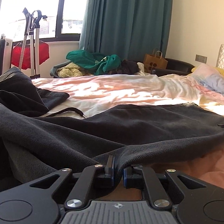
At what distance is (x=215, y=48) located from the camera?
1385mm

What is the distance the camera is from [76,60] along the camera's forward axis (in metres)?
1.523

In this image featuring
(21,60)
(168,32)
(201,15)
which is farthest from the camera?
(168,32)

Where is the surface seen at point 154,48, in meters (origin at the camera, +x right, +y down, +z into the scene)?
(0.626, -0.966, 2.022)

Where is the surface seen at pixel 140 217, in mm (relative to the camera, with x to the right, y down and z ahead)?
(11, 42, 48)

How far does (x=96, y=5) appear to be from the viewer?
1.418m

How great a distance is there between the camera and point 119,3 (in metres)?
1.495

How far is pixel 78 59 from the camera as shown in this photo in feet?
4.999

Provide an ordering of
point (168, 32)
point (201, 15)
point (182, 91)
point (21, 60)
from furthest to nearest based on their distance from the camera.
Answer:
point (168, 32)
point (201, 15)
point (21, 60)
point (182, 91)

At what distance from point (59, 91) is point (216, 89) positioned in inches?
43.69

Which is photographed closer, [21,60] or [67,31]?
[21,60]

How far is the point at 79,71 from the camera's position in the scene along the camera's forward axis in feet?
4.941

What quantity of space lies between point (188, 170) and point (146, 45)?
206.6 centimetres

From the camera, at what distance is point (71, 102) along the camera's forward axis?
451mm

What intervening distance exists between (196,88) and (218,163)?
2.515 feet

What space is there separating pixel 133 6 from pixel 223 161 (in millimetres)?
2004

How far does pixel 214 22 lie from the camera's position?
1287mm

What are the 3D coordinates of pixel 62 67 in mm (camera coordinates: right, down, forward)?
(-535, -498, 1520)

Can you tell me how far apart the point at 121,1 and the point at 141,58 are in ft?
2.847

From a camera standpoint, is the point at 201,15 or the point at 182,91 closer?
the point at 182,91

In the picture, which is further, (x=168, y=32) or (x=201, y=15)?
(x=168, y=32)

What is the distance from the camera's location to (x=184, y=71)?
174.1 centimetres

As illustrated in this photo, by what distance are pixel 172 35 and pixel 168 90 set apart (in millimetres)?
1812
